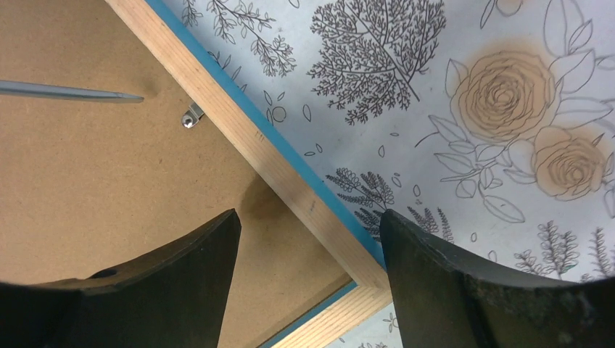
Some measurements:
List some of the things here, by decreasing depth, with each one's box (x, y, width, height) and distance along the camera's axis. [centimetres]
wooden picture frame: [106, 0, 286, 347], 14.7 cm
grey metal rod: [0, 80, 144, 23], 12.8 cm

